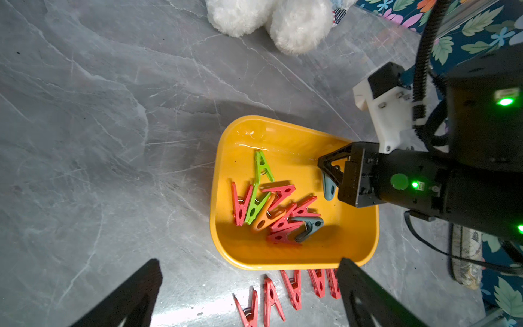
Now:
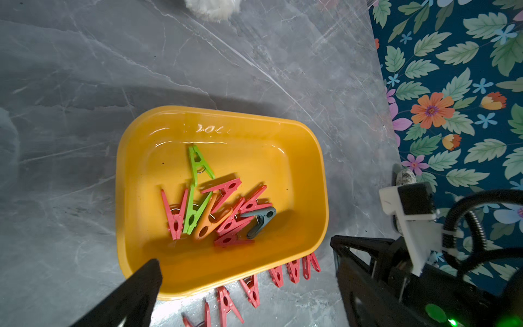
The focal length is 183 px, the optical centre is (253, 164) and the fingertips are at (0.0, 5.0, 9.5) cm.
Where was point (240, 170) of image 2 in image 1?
[295, 179]
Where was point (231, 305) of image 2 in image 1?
[275, 299]
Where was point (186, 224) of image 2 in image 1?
[248, 214]
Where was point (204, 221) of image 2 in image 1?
[262, 216]
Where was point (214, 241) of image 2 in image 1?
[268, 235]
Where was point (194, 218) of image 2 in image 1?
[254, 211]
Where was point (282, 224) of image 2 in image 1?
[328, 237]
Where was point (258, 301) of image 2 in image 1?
[299, 304]
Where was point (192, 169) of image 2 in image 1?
[257, 170]
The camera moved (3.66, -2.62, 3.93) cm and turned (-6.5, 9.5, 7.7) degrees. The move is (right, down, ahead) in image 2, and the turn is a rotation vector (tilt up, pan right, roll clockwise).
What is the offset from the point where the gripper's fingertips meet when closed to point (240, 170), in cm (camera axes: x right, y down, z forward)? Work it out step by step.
Match in image 1: (295, 179)
Lens distortion: small
Without the rotation = (295, 179) rotated by (6.5, -9.5, -7.7) degrees = (264, 155)
Disparity in x = 264 - 240 = 24 px
Pixels from centre = 264 - 253 = 11 px
Depth = (focal length * move right - pixels from centre * move ahead) / disparity = (183 * 3.66 - 11 * 3.93) / 24 = (669.78 - 43.23) / 24 = 626.55 / 24 = 26.1 cm
Right of the camera = (x - centre x) * depth / focal length = (240 - 253) * 26.1 / 183 = -1.9 cm
Down from the camera = (y - centre y) * depth / focal length = (170 - 164) * 26.1 / 183 = 0.9 cm
From the fingertips = (right, down, depth) - fingertips = (-1.9, 0.9, 26.1) - (0.0, 5.0, 9.5) = (-1.9, -4.1, 16.6) cm
If I closed now, would that point be between the fingertips? no
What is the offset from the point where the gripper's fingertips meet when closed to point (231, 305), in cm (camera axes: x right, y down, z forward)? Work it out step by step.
Match in image 1: (275, 299)
Lens distortion: small
Without the rotation = (275, 299) rotated by (6.5, -9.5, -7.7) degrees = (259, 266)
Disparity in y = 266 - 305 = -39 px
Pixels from centre = 266 - 164 = 102 px
Depth = (focal length * move down - pixels from centre * move ahead) / disparity = (183 * (-2.62) - 102 * 3.93) / (-39) = (-479.46 - 400.86) / (-39) = -880.32 / (-39) = 22.6 cm
Right of the camera: about -2.7 cm
Down from the camera: about 16.4 cm
From the fingertips = (right, down, depth) - fingertips = (-2.7, 16.4, 22.6) - (0.0, 5.0, 9.5) = (-2.7, 11.4, 13.1) cm
If I closed now, would that point be between the fingertips? no
